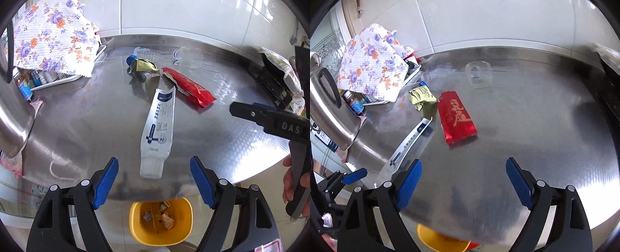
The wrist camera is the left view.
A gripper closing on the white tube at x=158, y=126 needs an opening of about 1.6 inches.
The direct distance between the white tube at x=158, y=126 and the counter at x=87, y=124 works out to 4.6 inches.
